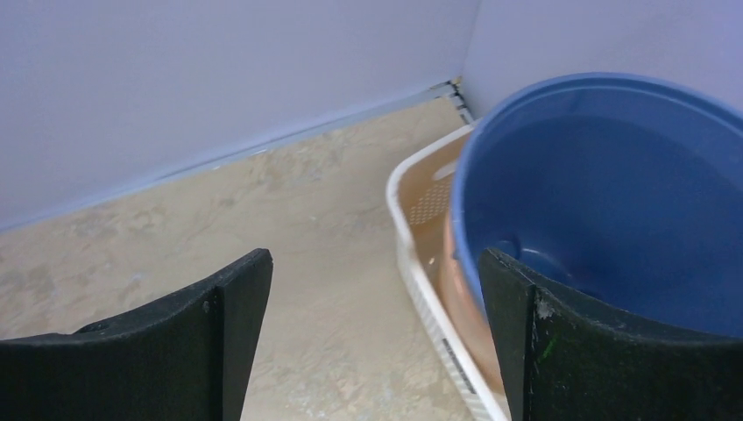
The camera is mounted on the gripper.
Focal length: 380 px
Query: How far does the hand have to reach forward to get level with the blue tub at (x=613, y=202)? Reply in plain English.
Result: Along the gripper's pointing direction, the blue tub at (x=613, y=202) lies ahead of the fingertips by 6.5 inches.
Query: Does the blue tub at (x=613, y=202) lie on the left-hand or right-hand side of the gripper? Reply in plain English.
Result: With the gripper as reference, the blue tub at (x=613, y=202) sits to the right.
